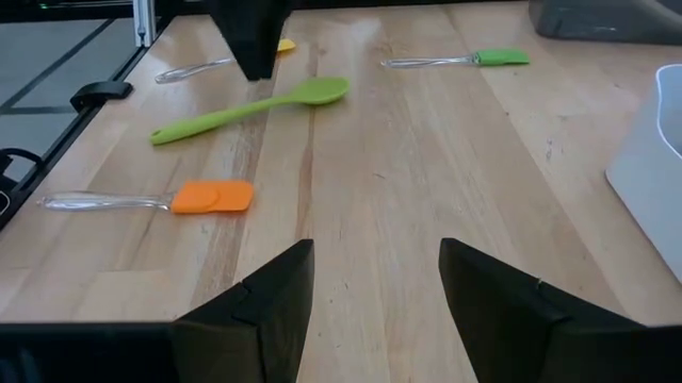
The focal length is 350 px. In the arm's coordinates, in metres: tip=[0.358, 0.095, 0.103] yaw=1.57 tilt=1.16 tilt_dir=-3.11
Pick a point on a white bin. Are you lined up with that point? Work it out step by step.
White bin: pixel (645, 168)
Where the gripper would land if lowered straight down: (377, 371)
Gap right in the image ~ 0.185 m
Gap up in the image ~ 0.111 m
Image right, in the arm's axes = (cos(yaw), sin(yaw)) = (cos(1.57), sin(1.57)) = (0.001, 1.000)
Image up, in the arm's axes = (-sin(yaw), cos(yaw)) = (-1.000, 0.001)
Move = gap right * image right + gap up * image up = 0.185 * (0.001, 1.000) + 0.111 * (-1.000, 0.001) = (-0.111, 0.185) m
Target = tip + move = (0.358, 0.095) + (-0.111, 0.185) = (0.247, 0.280) m
Distance to move = sqrt((-0.111)**2 + 0.185**2) = 0.216 m
Lined up (within 0.02 m)? 0.216 >= 0.02, so no
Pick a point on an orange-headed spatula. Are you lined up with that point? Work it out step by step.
Orange-headed spatula: pixel (205, 196)
Where the gripper would land if lowered straight down: (377, 371)
Gap right in the image ~ -0.123 m
Gap up in the image ~ 0.124 m
Image right, in the arm's axes = (cos(yaw), sin(yaw)) = (cos(1.57), sin(1.57)) = (0.001, 1.000)
Image up, in the arm's axes = (-sin(yaw), cos(yaw)) = (-1.000, 0.001)
Move = gap right * image right + gap up * image up = -0.123 * (0.001, 1.000) + 0.124 * (-1.000, 0.001) = (-0.124, -0.123) m
Target = tip + move = (0.358, 0.095) + (-0.124, -0.123) = (0.234, -0.028) m
Distance to move = sqrt((-0.124)**2 + (-0.123)**2) = 0.175 m
Lined up (within 0.02 m)? 0.175 >= 0.02, so no
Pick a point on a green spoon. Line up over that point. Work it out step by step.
Green spoon: pixel (321, 90)
Where the gripper would land if lowered straight down: (377, 371)
Gap right in the image ~ -0.039 m
Gap up in the image ~ 0.262 m
Image right, in the arm's axes = (cos(yaw), sin(yaw)) = (cos(1.57), sin(1.57)) = (0.001, 1.000)
Image up, in the arm's axes = (-sin(yaw), cos(yaw)) = (-1.000, 0.001)
Move = gap right * image right + gap up * image up = -0.039 * (0.001, 1.000) + 0.262 * (-1.000, 0.001) = (-0.262, -0.039) m
Target = tip + move = (0.358, 0.095) + (-0.262, -0.039) = (0.096, 0.056) m
Distance to move = sqrt((-0.262)**2 + (-0.039)**2) = 0.265 m
Lined up to begin with (within 0.02 m)? 0.265 >= 0.02, so no
